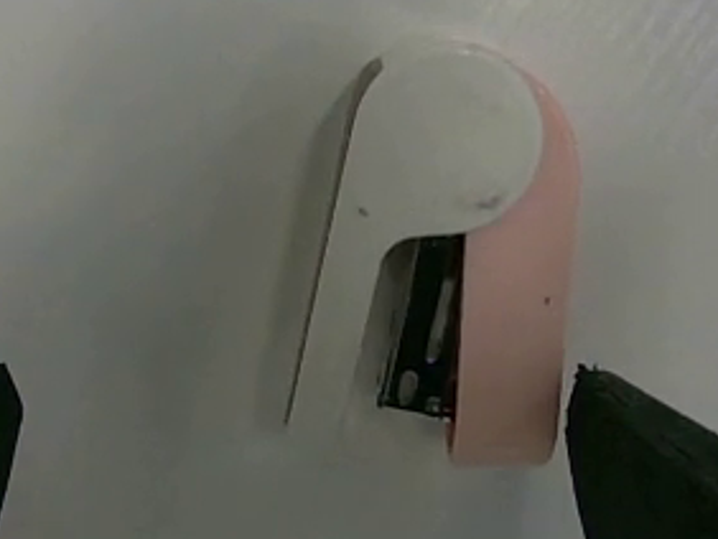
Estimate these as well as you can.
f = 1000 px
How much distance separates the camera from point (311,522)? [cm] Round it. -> about 18cm
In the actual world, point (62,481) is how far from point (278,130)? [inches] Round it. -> about 3in
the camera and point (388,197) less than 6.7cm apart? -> no
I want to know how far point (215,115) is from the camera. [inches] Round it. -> about 6in
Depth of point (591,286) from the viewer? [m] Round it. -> about 0.17m
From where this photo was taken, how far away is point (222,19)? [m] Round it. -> about 0.15m
